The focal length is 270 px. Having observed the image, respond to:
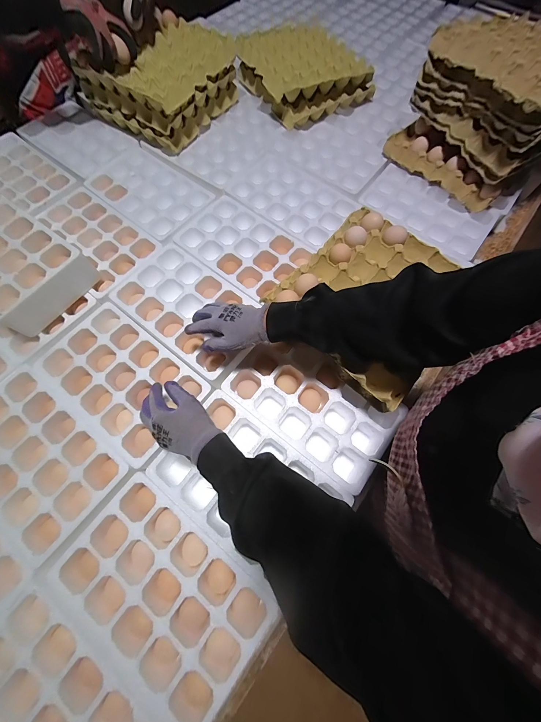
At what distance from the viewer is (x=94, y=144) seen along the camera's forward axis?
752mm

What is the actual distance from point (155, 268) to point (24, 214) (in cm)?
26.8

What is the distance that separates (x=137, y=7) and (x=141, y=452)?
99.5 centimetres

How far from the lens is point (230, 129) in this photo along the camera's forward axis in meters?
0.77

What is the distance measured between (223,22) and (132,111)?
2.614 ft

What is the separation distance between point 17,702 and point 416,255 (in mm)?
905

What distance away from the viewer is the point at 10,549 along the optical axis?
16.14 inches

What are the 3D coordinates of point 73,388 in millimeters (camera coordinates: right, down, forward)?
(-362, 51, 496)

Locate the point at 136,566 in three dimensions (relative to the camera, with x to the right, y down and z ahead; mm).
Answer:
(-212, 323, 426)

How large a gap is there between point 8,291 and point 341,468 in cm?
68.9

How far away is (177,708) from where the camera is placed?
353 mm

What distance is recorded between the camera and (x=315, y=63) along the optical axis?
29.54 inches

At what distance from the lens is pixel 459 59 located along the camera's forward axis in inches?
21.52

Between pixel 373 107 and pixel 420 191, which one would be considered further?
pixel 373 107

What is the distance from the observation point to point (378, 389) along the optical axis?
44.9 centimetres

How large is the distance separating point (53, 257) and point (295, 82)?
0.76 meters

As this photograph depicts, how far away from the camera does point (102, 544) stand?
0.41m

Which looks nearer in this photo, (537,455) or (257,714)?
(537,455)

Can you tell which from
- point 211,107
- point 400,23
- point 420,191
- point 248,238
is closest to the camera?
point 248,238

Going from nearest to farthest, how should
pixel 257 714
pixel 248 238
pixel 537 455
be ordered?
pixel 537 455 → pixel 248 238 → pixel 257 714

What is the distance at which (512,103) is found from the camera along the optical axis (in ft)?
1.63

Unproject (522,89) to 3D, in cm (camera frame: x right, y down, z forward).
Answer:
(44.2, -47.6, 47.3)

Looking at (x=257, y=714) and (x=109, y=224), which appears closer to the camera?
(x=109, y=224)
